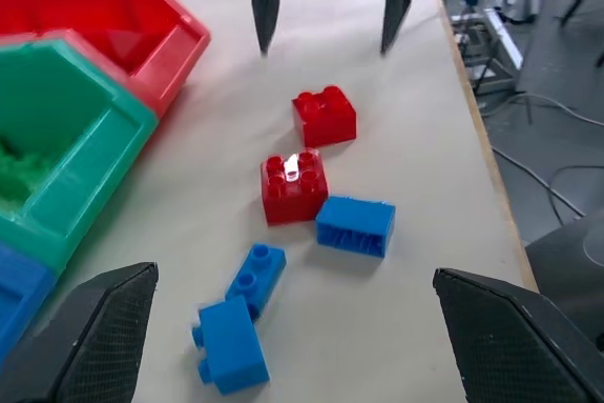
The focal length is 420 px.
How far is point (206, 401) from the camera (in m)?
0.15
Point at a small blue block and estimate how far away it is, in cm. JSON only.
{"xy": [257, 278], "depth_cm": 18.2}
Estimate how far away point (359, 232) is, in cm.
18.3
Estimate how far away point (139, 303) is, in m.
0.09
